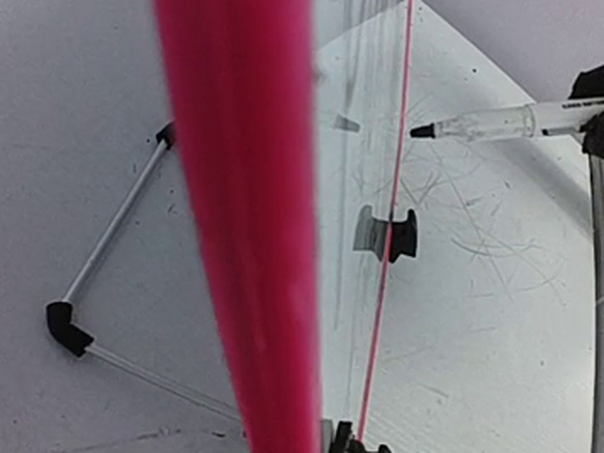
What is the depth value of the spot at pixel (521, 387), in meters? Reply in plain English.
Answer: The spot at pixel (521, 387) appears at a camera distance of 0.374 m.
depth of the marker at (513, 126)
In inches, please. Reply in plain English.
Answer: Relative to the camera, the marker at (513, 126) sits at a depth of 5.9 in.
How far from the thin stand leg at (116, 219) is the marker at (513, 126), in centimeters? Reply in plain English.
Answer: The 3D distance between the marker at (513, 126) and the thin stand leg at (116, 219) comes to 20.9 cm.
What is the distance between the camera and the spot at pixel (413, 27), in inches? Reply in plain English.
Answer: From the lens, the spot at pixel (413, 27) is about 23.7 in away.
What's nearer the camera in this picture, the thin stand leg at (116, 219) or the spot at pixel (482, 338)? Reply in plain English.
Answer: Of the thin stand leg at (116, 219) and the spot at pixel (482, 338), the shallower in depth is the thin stand leg at (116, 219).
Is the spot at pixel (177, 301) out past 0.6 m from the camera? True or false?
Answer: False.
